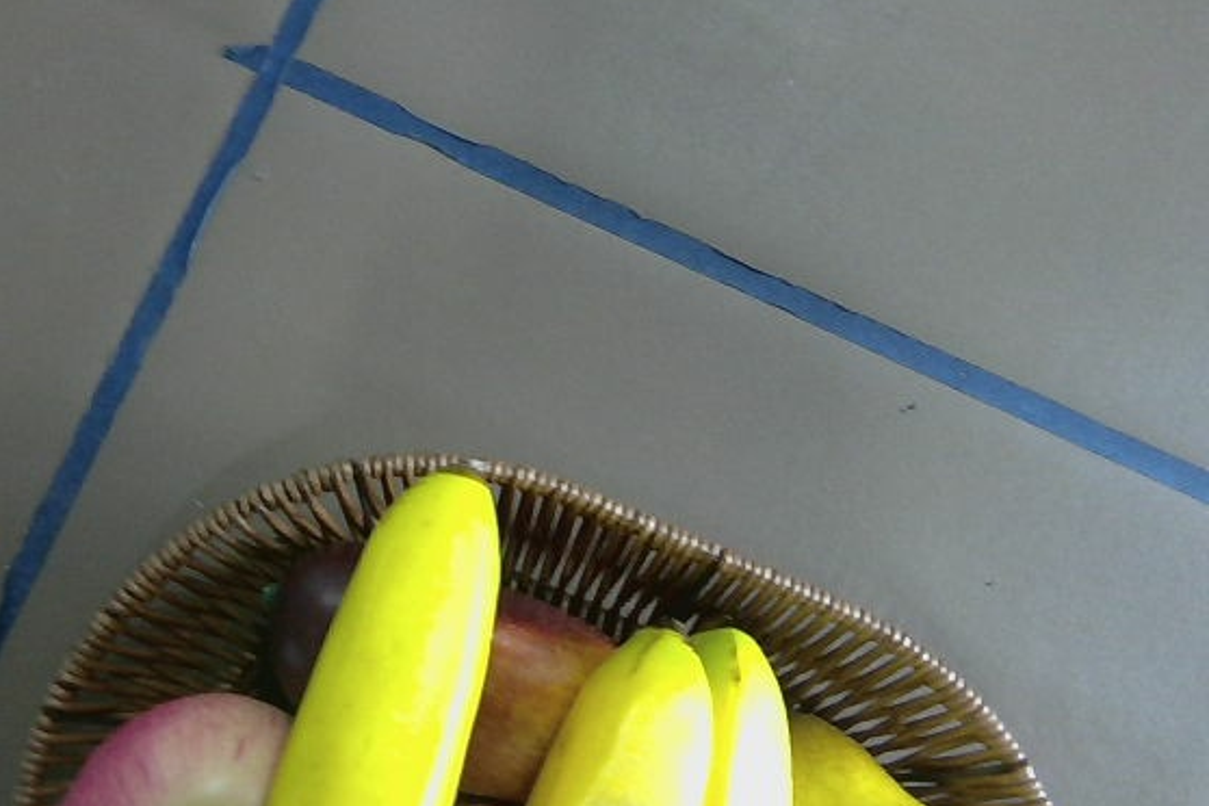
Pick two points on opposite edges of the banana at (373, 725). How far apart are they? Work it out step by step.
Actual size ≈ 4.0 cm
Edges: (299, 704), (464, 751)
Size in pixels = √((464 - 299)² + (751 - 704)²) = 172 px
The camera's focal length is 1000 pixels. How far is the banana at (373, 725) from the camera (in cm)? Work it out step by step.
Distance = focal length · actual size / size in pixels = 1000 · 4.0 / 172 = 23.3 cm
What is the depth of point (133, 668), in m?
0.294
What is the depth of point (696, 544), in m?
0.286
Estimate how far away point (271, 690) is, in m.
0.290
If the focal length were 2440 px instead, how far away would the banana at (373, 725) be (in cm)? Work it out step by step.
Distance = focal length · actual size / size in pixels = 2440 · 4.0 / 172 = 56.7 cm
